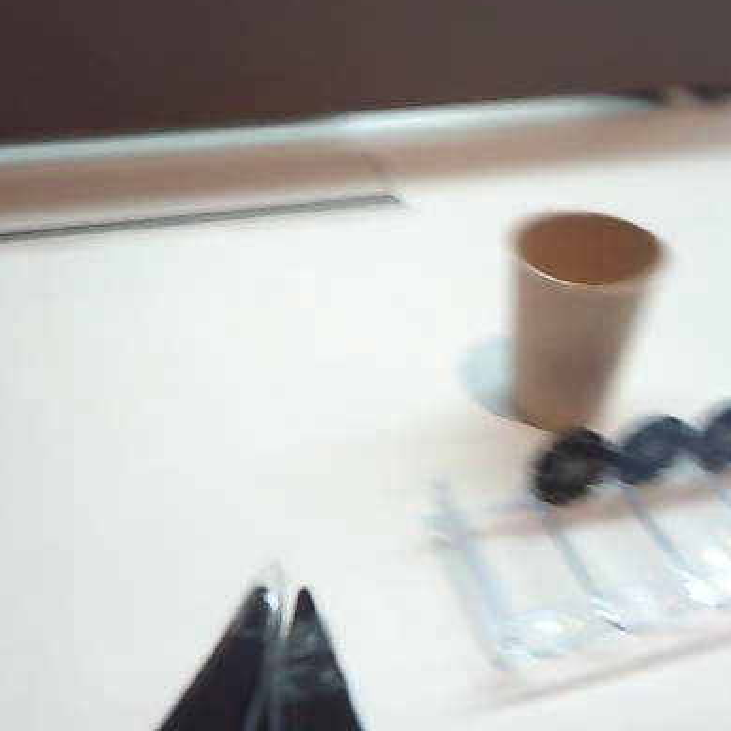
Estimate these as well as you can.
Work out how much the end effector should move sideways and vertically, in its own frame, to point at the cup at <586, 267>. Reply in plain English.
It's 11.8 cm right and 12.2 cm down.
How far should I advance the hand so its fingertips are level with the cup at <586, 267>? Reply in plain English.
Something like 31.4 cm.
